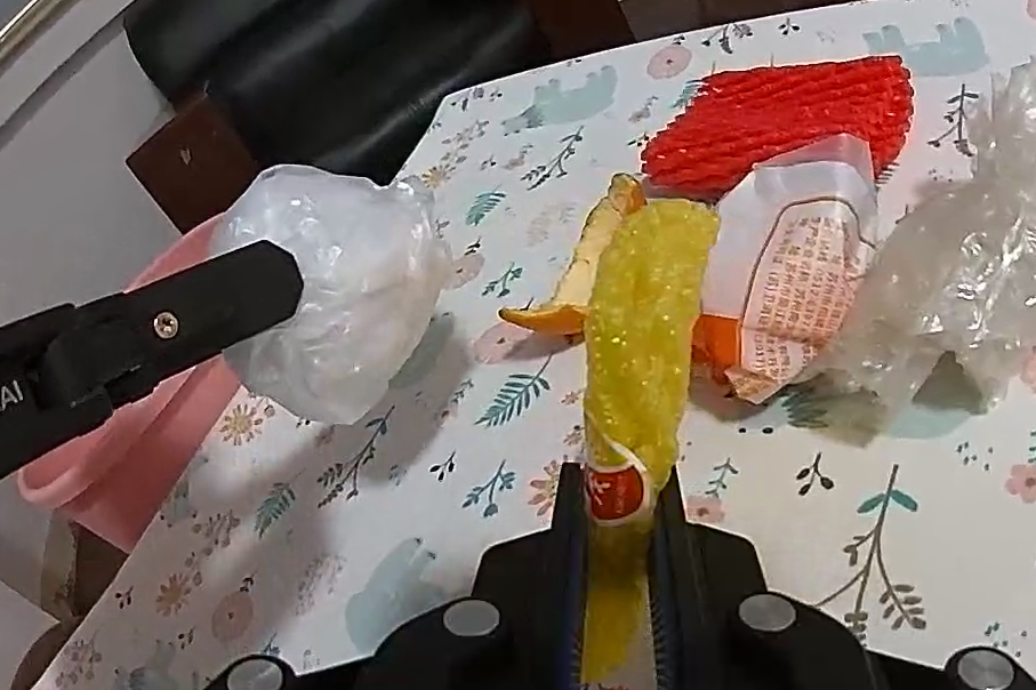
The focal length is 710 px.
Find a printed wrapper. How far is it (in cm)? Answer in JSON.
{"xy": [793, 281], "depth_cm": 15.5}
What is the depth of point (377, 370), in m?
0.167
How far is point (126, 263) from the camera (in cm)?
157.0
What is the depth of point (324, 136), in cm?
112.9
